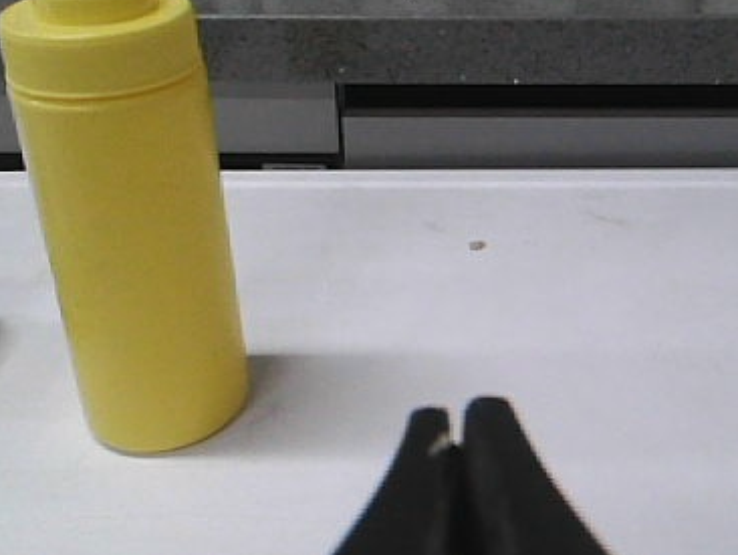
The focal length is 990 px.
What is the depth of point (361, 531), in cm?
8.3
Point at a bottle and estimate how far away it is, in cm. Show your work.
Location: (105, 69)
Endpoints: (24, 153), (211, 111)
Apparent span = √((211 - 24)² + (153 - 111)²) = 192 px
Physical span ≈ 5.9 cm
Depth = focal length · physical span / apparent span = 990 · 5.9 / 192 = 30.4 cm
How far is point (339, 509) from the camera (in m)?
0.349
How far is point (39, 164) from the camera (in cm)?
31.9
